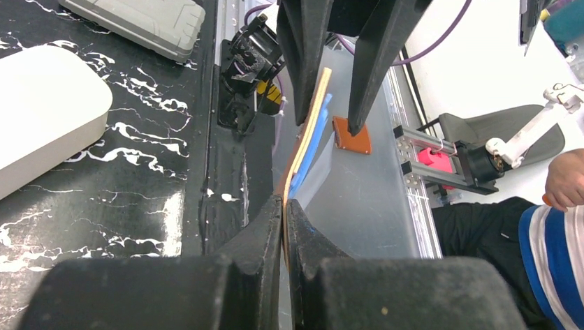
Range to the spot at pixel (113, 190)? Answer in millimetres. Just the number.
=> 396
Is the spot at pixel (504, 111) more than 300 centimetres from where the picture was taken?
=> no
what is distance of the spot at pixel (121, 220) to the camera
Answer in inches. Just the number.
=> 15.3
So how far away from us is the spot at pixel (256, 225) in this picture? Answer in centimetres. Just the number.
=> 10.2
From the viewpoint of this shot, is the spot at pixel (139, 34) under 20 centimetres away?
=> no
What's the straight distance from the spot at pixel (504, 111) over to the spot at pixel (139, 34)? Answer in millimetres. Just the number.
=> 2157
